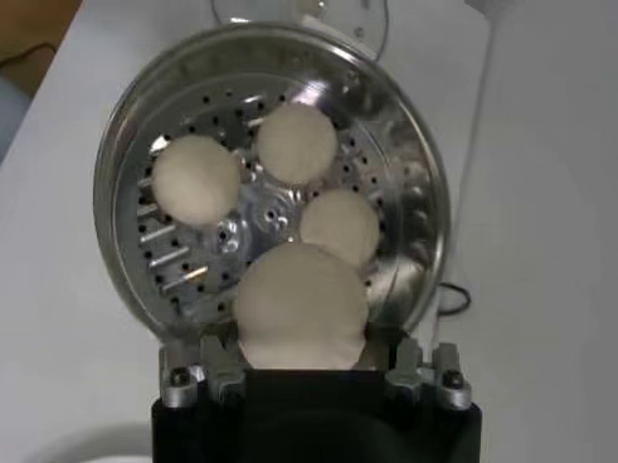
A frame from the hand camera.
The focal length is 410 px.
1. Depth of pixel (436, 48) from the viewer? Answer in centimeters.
about 68.8 centimeters
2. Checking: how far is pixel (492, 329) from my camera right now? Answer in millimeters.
about 525 millimeters
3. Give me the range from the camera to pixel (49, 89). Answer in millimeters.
about 485 millimeters
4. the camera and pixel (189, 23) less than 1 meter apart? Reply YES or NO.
YES
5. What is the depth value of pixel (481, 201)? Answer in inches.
about 24.4 inches
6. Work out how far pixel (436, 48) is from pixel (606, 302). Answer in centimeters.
about 46.4 centimeters
